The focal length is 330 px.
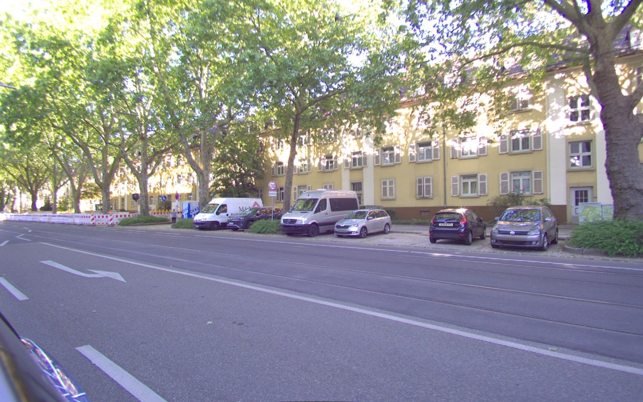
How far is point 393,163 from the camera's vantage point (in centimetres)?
2990

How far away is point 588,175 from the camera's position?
2112 cm

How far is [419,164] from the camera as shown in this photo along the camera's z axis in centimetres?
2823

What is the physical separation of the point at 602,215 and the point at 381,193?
698 inches

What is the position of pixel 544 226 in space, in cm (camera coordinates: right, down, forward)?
(814, 92, 1195)

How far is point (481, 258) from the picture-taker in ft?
30.4

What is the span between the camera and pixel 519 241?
11.7 m

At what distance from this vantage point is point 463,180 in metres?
26.1

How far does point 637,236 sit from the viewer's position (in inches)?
406

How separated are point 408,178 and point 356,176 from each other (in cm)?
525

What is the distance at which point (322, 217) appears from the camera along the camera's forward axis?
18724mm

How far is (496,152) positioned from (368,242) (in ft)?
48.8

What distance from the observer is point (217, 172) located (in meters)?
39.8

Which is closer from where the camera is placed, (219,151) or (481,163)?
(481,163)

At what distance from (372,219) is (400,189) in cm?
1244

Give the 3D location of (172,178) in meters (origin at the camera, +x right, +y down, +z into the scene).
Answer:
(-22.85, -3.37, 52.90)

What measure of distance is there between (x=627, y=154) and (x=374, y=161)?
20.2m

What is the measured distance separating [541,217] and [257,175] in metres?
29.1

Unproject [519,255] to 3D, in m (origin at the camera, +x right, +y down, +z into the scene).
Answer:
(6.54, 1.73, 10.74)

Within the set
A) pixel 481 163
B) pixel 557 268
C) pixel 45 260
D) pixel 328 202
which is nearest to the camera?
pixel 557 268

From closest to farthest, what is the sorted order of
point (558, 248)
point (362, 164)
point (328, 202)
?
point (558, 248)
point (328, 202)
point (362, 164)

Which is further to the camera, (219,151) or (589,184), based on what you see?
(219,151)

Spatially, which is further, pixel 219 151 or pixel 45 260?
pixel 219 151
